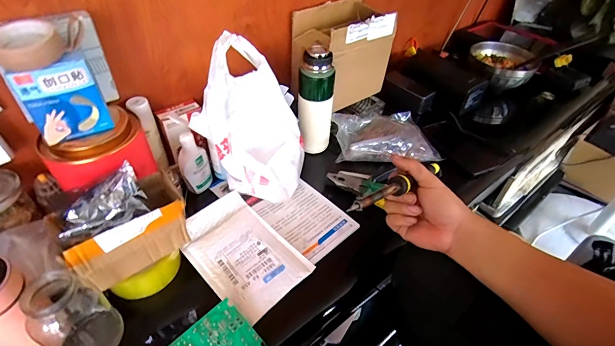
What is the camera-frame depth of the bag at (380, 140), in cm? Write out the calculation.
Edge pixels: (336, 158), (442, 158)
Physical span across the line of sight ≈ 22.1 cm
Apparent span = 442 - 336 = 106 px
Focal length ≈ 340 px
Distance = focal length · physical span / apparent span = 340 · 22.1 / 106 = 70.9 cm
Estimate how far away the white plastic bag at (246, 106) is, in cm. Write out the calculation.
Edge pixels: (211, 53), (297, 186)
Physical span across the line of sight ≈ 25.3 cm
Apparent span = √((297 - 211)² + (186 - 53)²) = 158 px
Distance = focal length · physical span / apparent span = 340 · 25.3 / 158 = 54.4 cm
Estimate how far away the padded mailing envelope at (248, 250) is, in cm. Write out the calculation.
Edge pixels: (195, 214), (282, 297)
Physical span across the line of sight ≈ 18.2 cm
Apparent span = √((282 - 195)² + (297 - 214)²) = 120 px
Distance = focal length · physical span / apparent span = 340 · 18.2 / 120 = 51.6 cm
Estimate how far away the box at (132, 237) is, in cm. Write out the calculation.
Edge pixels: (86, 284), (180, 193)
Physical span across the line of sight ≈ 17.2 cm
Apparent span = √((180 - 86)² + (284 - 193)²) = 131 px
Distance = focal length · physical span / apparent span = 340 · 17.2 / 131 = 44.6 cm
